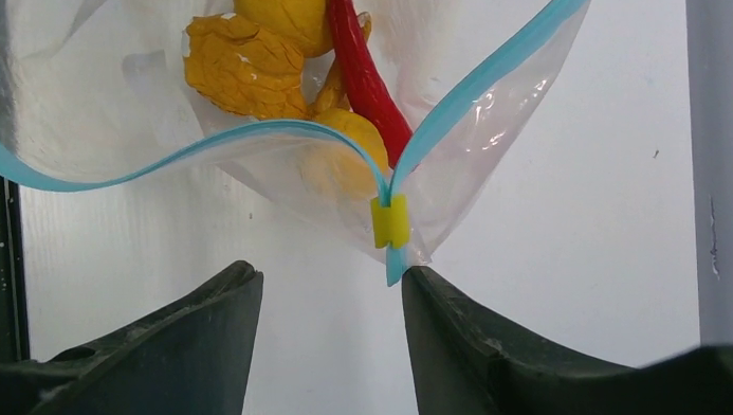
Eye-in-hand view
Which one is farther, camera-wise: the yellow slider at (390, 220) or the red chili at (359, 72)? The red chili.
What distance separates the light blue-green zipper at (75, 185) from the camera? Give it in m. Roughly 0.272 m.
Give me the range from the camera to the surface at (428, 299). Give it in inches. Roughly 4.5 in.
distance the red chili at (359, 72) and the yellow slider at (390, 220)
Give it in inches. Roughly 5.8 in.
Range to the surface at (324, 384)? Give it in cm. Roughly 35.5 cm.
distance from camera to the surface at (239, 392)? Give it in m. Roughly 0.120 m.
